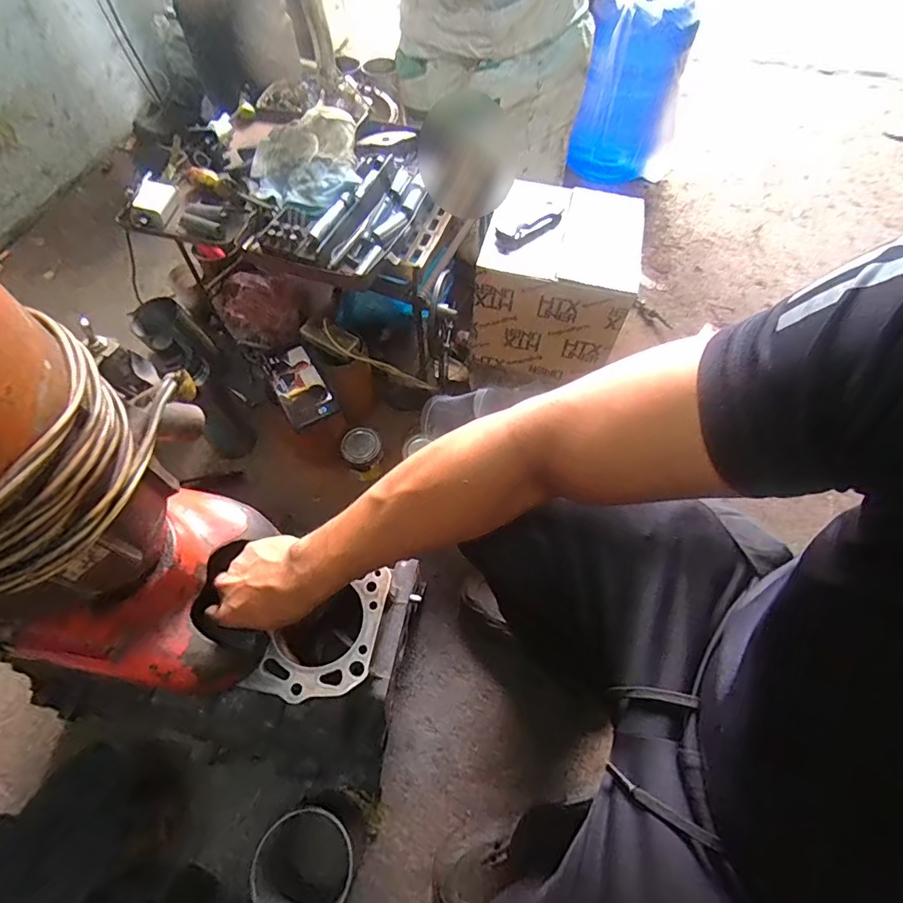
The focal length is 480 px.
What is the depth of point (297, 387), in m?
0.747
